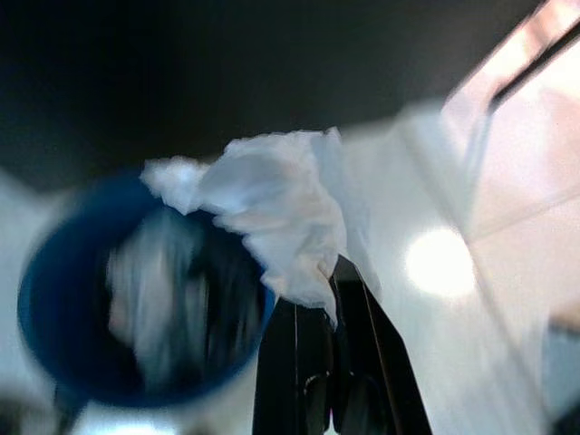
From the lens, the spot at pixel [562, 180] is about 37 inches away.
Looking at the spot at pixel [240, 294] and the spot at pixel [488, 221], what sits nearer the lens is the spot at pixel [240, 294].
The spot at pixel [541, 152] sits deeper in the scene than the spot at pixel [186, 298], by 16 inches.
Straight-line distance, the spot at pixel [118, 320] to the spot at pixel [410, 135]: 29 inches.
